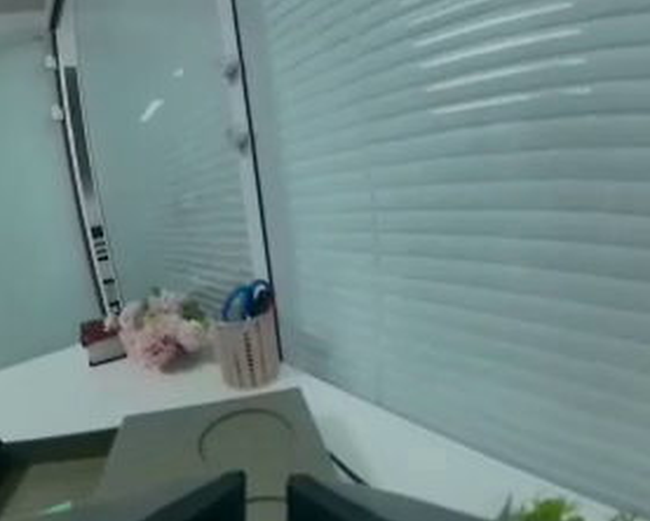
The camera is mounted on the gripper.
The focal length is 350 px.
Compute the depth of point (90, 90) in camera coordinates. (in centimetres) It's about 102.4 centimetres away.
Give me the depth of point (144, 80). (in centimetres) That's 69.2 centimetres.
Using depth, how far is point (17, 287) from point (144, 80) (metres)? Approximately 1.632 metres.
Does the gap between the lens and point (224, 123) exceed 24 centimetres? Yes
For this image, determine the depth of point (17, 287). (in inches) Roughly 59.5 inches from the viewpoint.
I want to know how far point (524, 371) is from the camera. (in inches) I'd estimate 11.5 inches.
